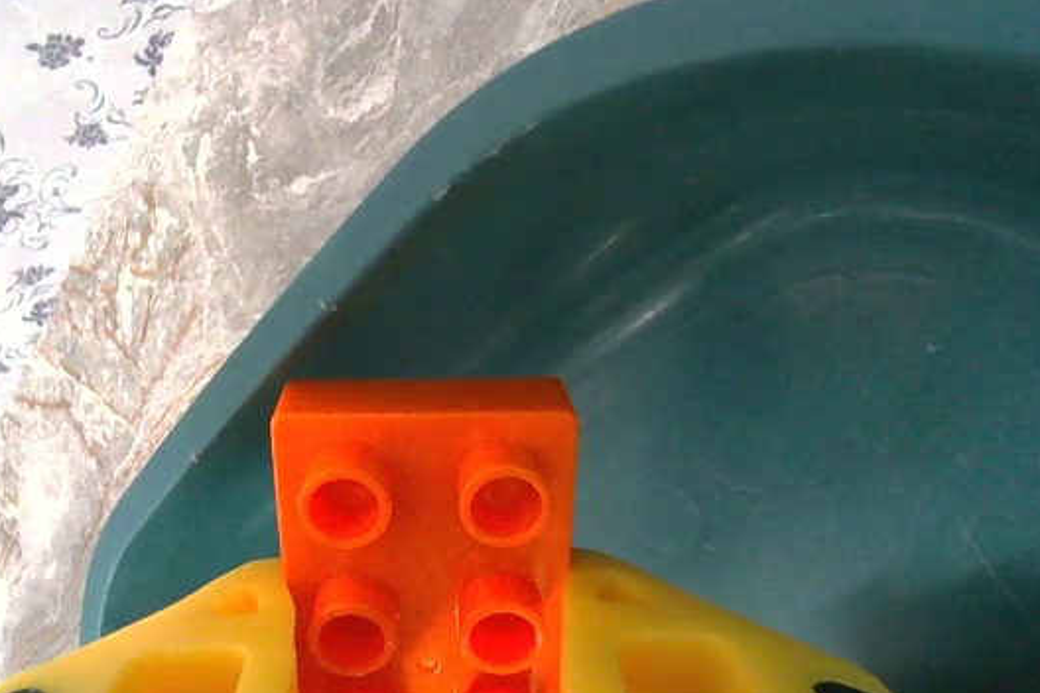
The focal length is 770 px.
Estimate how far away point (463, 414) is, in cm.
7.7
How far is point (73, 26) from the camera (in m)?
0.199
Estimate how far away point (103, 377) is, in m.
0.235
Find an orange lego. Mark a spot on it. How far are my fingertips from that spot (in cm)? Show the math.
Where the fingertips would meet: at (427, 603), depth ~ 9.3 cm
Orange lego: at (422, 489), depth ~ 7.9 cm
Ahead = object depth - fingertip depth = 7.9 - 9.3 = -1.4 cm
Right of the fingertips ~ -0.1 cm
Down from the fingertips ~ -1.7 cm
Total distance = sqrt(ahead**2 + right**2 + down**2) = sqrt((-1.4)**2 + (-0.1)**2 + (-1.7)**2) = 2.2 cm
